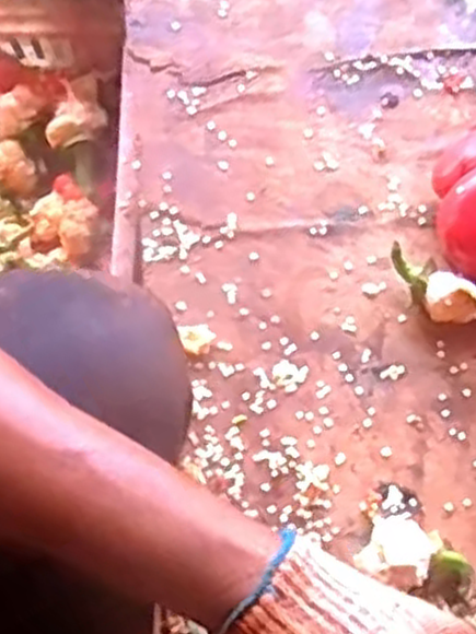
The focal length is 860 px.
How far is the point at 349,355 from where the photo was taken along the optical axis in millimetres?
508

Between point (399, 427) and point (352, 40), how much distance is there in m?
0.260

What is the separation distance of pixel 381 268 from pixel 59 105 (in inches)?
13.02

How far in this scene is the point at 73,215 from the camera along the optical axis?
72.9 centimetres

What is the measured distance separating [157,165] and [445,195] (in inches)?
7.09

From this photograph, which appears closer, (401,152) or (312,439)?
(312,439)

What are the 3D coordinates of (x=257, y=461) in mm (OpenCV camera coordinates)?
(11, 84, 488)

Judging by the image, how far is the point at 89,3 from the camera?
2.343 feet

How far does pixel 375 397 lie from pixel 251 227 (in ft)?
0.434

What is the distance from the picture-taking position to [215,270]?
536mm

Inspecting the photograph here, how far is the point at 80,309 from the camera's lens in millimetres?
403

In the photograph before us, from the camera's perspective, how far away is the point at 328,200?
0.549 meters

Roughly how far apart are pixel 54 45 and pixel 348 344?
402mm

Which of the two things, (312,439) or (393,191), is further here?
(393,191)

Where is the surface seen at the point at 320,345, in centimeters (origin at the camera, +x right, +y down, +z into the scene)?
(4.9, 1.8, 51.2)

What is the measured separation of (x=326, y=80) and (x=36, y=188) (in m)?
0.286

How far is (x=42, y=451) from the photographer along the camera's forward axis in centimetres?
32.5

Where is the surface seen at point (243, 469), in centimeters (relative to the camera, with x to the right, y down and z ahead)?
(0.3, 8.8, 48.6)

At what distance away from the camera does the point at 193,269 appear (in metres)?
0.536

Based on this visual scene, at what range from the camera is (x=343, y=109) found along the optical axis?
1.883 feet
